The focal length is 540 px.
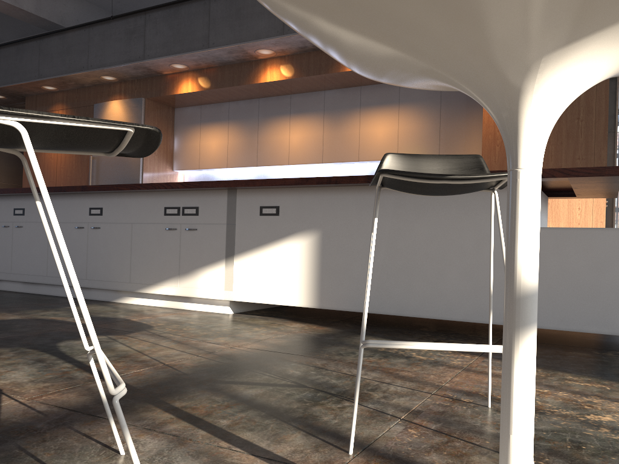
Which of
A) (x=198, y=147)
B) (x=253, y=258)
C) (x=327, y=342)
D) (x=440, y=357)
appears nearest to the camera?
(x=440, y=357)

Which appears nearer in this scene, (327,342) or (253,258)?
(327,342)

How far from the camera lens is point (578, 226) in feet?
15.6

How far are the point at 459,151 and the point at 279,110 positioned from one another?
2.41 meters

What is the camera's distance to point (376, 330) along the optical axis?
3.38 m

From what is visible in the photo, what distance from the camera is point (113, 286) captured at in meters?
4.40

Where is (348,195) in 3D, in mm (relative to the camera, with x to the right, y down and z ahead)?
(104, -311, 3451)

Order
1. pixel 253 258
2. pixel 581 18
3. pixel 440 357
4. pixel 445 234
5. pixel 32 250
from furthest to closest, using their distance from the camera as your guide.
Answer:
pixel 32 250, pixel 253 258, pixel 445 234, pixel 440 357, pixel 581 18

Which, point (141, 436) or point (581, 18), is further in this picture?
point (141, 436)

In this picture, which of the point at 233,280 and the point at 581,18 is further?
the point at 233,280

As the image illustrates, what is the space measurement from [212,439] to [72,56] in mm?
7196

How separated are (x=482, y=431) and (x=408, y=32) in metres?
1.17

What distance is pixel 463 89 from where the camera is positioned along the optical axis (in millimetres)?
881

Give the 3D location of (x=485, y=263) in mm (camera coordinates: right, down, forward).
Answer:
(871, 111, 3050)

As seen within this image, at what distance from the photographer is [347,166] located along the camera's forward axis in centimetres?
667

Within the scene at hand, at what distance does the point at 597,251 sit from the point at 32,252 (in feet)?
15.1

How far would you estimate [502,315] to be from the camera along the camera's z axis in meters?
3.00

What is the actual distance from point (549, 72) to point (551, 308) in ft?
7.77

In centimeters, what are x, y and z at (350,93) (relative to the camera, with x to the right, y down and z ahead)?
(22, -180, 640)

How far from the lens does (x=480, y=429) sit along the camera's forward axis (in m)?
1.55

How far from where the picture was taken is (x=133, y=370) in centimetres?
213

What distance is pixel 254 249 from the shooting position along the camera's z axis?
12.4ft

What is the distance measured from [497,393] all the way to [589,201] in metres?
3.34
